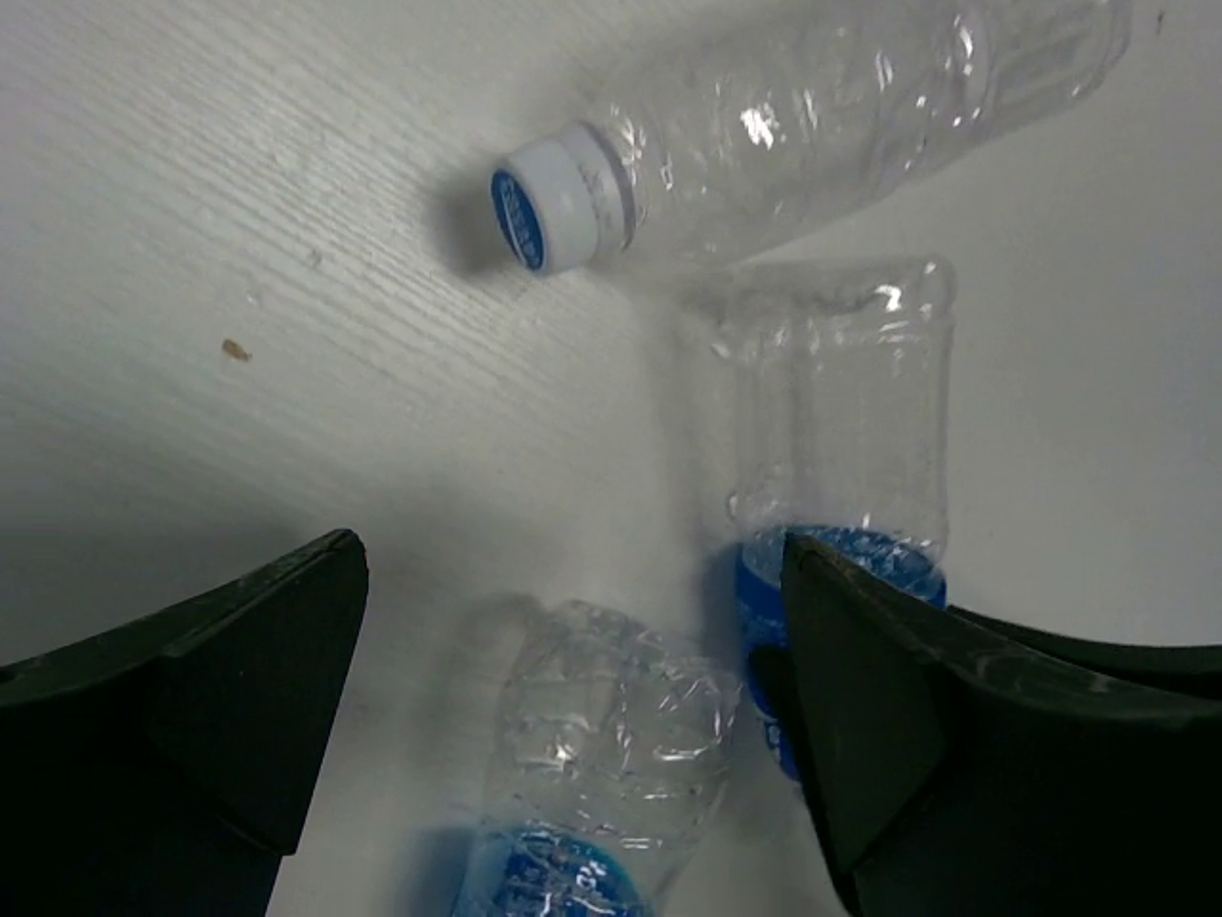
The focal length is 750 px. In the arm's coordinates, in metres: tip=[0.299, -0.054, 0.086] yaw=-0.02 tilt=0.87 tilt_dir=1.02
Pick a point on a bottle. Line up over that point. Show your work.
Bottle: pixel (749, 138)
Going straight down, the gripper lands at: (444, 488)
Gap right in the image ≈ 0.066 m
Gap up in the image ≈ 0.091 m
Image right, in the arm's axes = (cos(yaw), sin(yaw)) = (cos(-0.02), sin(-0.02)) = (1.000, -0.020)
Image up, in the arm's axes = (-sin(yaw), cos(yaw)) = (0.020, 1.000)
Move = gap right * image right + gap up * image up = 0.066 * (1.000, -0.020) + 0.091 * (0.020, 1.000) = (0.068, 0.090) m
Target = tip + move = (0.299, -0.054) + (0.068, 0.090) = (0.367, 0.036) m
Distance to move = sqrt(0.068^2 + 0.090^2) = 0.113 m
Already lined up (within 0.02 m)? 0.113 >= 0.02, so no
